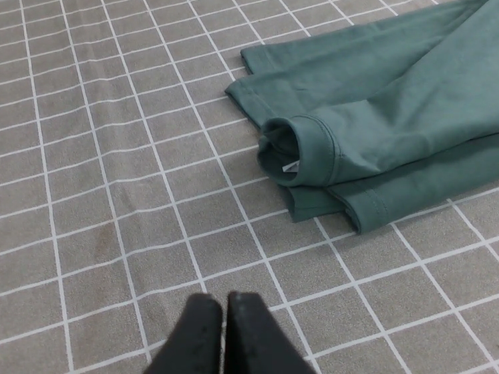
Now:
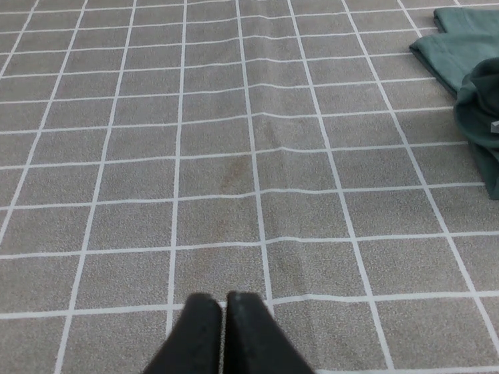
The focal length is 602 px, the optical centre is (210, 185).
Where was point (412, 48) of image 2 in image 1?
[226, 92]
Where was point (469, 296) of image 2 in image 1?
[283, 307]
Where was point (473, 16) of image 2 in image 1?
[271, 51]
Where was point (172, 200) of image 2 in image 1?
[56, 279]
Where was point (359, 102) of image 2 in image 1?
[192, 153]
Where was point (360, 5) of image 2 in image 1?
[182, 53]
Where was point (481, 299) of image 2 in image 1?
[292, 307]
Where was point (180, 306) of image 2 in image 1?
[79, 370]
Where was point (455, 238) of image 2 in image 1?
[271, 261]
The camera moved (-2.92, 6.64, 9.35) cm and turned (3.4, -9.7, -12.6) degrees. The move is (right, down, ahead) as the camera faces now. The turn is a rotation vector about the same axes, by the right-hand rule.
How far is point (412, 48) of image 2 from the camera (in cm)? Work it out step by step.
Same point in image 1: (226, 92)
Lens distortion: small
Without the rotation = (226, 92) rotated by (-3.4, 9.7, 12.6) degrees = (345, 144)
Shift in y = 144 - 48 = 96 px
Pixels from centre = 144 - 185 = -41 px
Depth = (focal length × move down - pixels from centre × move ahead) / shift = (602 × 6.64 - (-41) × 9.35) / 96 = (3997.28 - (-383.35)) / 96 = 4380.63 / 96 = 45.6 cm
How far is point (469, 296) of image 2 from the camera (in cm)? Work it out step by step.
Same point in image 1: (283, 307)
Lens distortion: small
Without the rotation = (283, 307) rotated by (-3.4, 9.7, 12.6) degrees = (356, 374)
Shift in x = 356 - 469 = -113 px
Pixels from centre = 356 - 210 = 146 px
Depth = (focal length × move right - pixels from centre × move ahead) / shift = (602 × (-2.92) - 146 × 9.35) / (-113) = (-1757.84 - 1365.1) / (-113) = -3122.94 / (-113) = 27.6 cm
